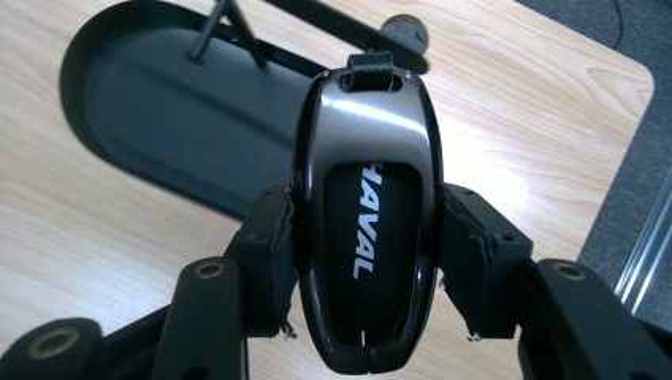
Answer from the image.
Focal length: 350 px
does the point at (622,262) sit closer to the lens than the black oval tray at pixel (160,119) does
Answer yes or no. No
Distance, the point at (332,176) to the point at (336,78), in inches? 1.0
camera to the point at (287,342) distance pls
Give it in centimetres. 32.9
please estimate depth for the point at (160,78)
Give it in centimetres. 32.7
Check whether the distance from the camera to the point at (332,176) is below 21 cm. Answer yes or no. Yes
